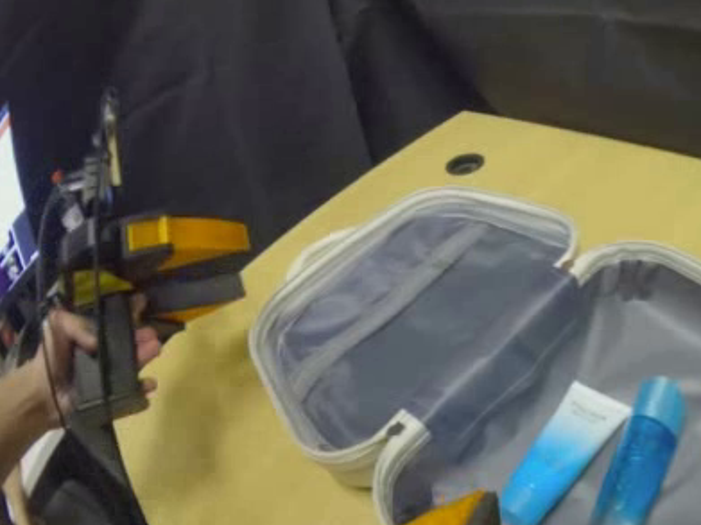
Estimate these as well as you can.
> Work out which of point (129, 171) and point (587, 350) is closer to the camera.
I'd say point (587, 350).
> Point (321, 154) to point (198, 206), how far?
About 31.1cm apart.
> Tell me the distance from the viewpoint to point (198, 206).
111.4cm.
> What's the distance from my viewpoint to point (463, 24)?
70.5cm from the camera.
> How far do you reckon point (587, 350) is from point (488, 506)?
About 26.2cm.
